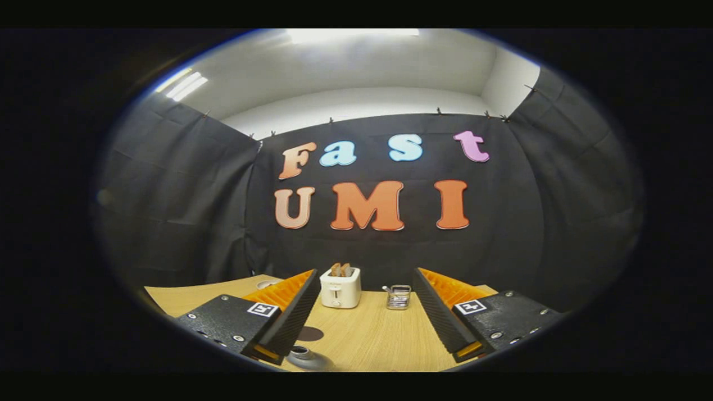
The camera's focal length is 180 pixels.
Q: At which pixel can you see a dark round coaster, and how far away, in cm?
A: [310, 333], 36.6 cm
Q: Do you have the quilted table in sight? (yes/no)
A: no
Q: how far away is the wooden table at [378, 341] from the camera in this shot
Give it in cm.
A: 33.0 cm
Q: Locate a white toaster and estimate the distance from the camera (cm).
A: [340, 287], 53.0 cm
